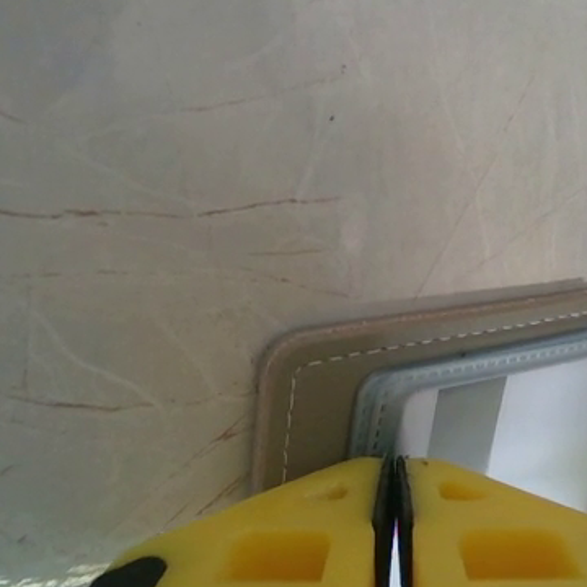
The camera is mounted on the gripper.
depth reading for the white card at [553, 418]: 0.110 m
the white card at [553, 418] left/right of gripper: right
